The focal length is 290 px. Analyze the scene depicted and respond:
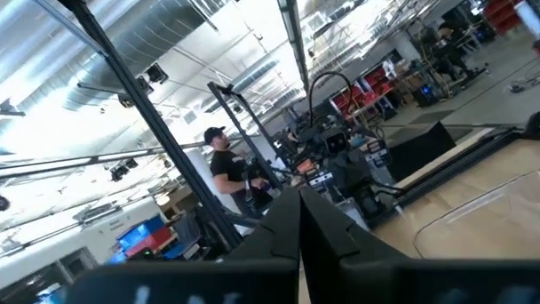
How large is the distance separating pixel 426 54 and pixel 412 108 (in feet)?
3.190

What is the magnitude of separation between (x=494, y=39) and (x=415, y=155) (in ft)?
13.441

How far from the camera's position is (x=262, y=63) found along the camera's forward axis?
5.041 meters

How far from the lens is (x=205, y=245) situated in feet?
3.476

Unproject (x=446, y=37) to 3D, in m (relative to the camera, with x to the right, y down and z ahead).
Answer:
(3.095, -2.002, 4.914)

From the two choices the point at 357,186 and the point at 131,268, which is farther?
the point at 357,186

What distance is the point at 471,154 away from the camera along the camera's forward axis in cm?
67.7

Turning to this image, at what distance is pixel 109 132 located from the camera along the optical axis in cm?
405.3

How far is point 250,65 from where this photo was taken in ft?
16.778

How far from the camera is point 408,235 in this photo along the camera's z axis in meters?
0.574

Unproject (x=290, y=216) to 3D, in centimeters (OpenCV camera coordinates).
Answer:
(0.6, 1.7, 7.8)

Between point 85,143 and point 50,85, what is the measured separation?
162.7 cm

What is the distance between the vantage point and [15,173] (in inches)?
130.40

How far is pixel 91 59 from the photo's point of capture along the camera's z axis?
2.389m

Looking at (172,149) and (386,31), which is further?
(386,31)

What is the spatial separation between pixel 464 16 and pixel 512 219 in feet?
19.408

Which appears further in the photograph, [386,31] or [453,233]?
[386,31]

